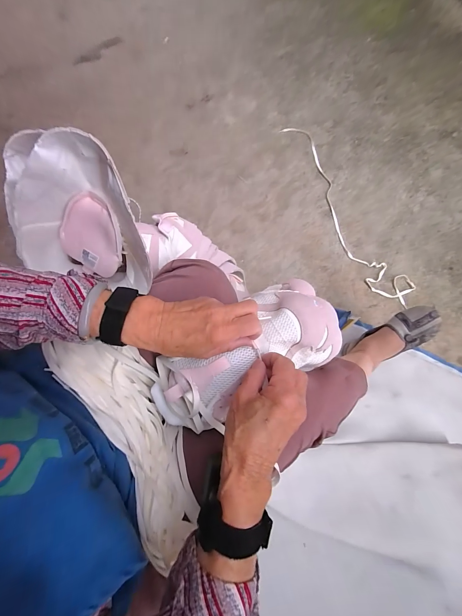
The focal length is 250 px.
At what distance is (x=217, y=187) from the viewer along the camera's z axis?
842mm

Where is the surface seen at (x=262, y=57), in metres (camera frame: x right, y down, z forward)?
(0.119, -0.937, 0.955)

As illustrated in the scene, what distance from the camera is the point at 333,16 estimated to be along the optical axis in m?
1.00

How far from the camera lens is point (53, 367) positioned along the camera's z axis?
1.061 ft

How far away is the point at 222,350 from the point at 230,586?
19.0 cm

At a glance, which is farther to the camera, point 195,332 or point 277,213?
point 277,213

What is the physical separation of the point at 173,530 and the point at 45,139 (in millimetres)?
429

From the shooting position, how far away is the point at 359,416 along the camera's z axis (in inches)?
26.14

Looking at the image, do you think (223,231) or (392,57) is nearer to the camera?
(223,231)

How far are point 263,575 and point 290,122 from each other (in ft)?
4.33

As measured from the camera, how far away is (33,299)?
237 millimetres

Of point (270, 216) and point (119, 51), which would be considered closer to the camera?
point (270, 216)

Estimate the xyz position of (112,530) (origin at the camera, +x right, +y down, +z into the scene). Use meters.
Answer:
(-0.105, 0.196, 0.225)

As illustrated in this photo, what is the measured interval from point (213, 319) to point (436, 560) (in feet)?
2.67

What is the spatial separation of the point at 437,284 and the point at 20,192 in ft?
3.15

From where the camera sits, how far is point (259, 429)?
22.6 cm

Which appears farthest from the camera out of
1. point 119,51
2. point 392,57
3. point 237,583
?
point 119,51

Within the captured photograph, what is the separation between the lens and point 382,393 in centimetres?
68.1

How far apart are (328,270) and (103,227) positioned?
2.061ft

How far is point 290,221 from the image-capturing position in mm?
803

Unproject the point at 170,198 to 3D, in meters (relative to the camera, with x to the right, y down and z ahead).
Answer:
(-0.193, -0.351, 0.815)

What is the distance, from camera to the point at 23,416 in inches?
8.49

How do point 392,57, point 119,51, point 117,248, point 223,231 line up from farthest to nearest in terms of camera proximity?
1. point 119,51
2. point 392,57
3. point 223,231
4. point 117,248
